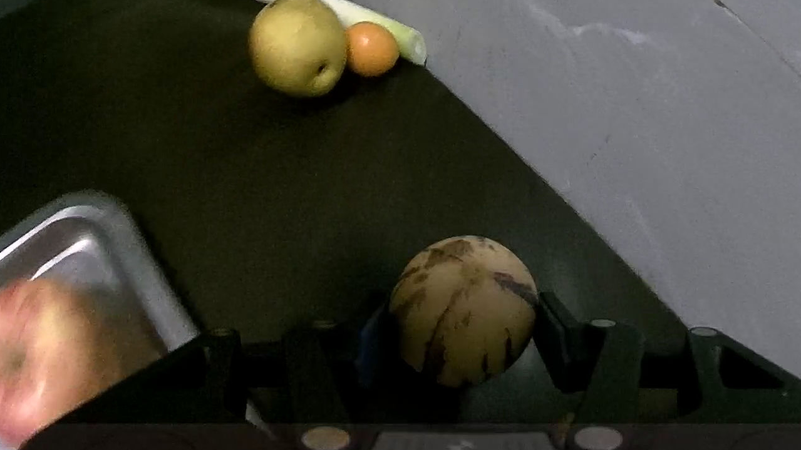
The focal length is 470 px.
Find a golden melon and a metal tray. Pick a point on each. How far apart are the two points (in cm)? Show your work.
Golden melon: pixel (463, 301), depth ≈ 13.2 cm
Metal tray: pixel (83, 239), depth ≈ 15.6 cm
Gap across the image ≈ 17.2 cm
Depth gap = 15.6 - 13.2 = 2.4 cm
Distance = sqrt(gap across the image^2 + depth gap^2) = sqrt(17.2^2 + 2.4^2) = 17.4 cm
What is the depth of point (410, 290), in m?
0.138
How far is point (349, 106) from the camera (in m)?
0.256
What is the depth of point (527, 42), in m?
0.236
